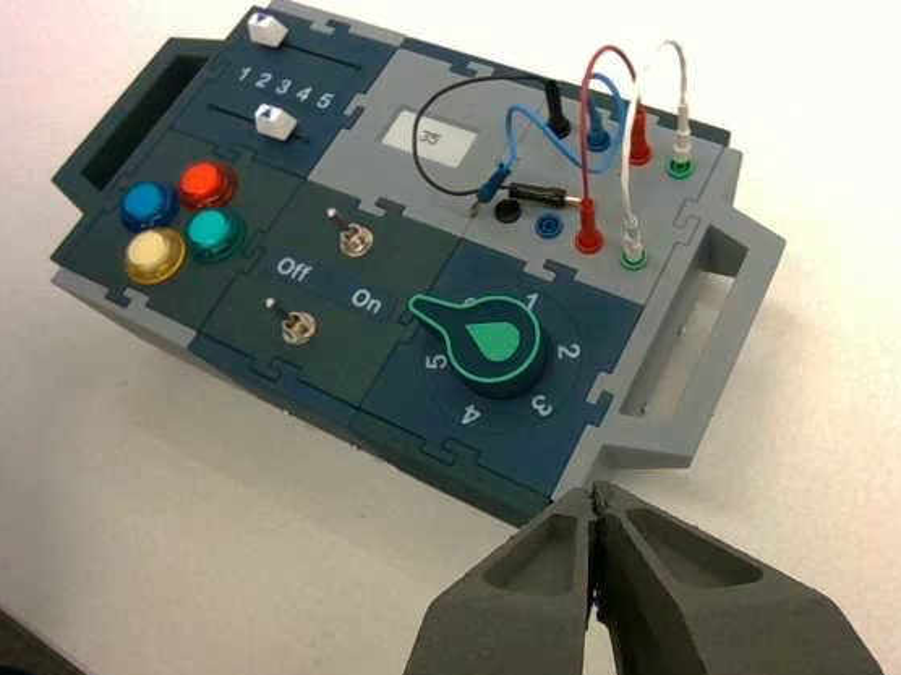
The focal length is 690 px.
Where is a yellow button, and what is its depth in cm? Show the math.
Pixel: (157, 250)
Endpoints: (125, 256), (183, 256)
Size in pixels = 183 - 125 = 58 px
Real size ≈ 3.0 cm
Distance = focal length * real size / size in pixels = 690 * 3.0 / 58 = 35.7 cm
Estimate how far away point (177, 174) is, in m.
0.387
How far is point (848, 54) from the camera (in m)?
0.467
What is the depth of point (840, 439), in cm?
37.6
